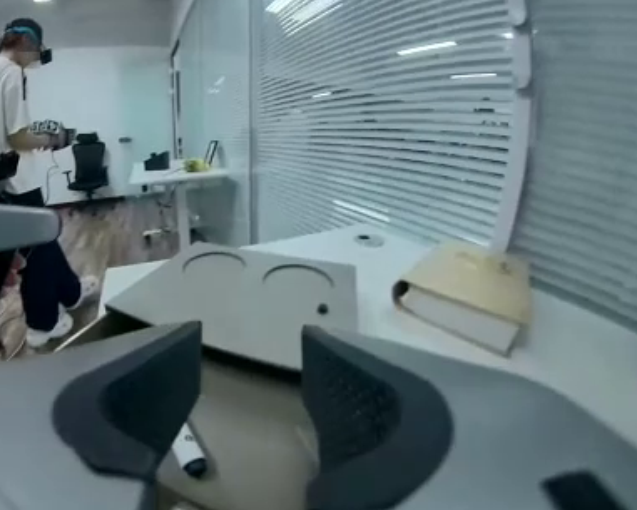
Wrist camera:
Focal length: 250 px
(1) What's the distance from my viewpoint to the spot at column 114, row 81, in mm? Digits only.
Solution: 2347
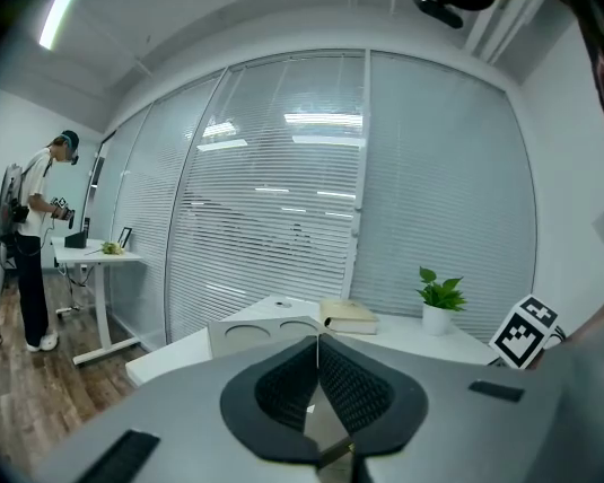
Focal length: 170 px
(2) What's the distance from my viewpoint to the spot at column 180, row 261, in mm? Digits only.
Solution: 936
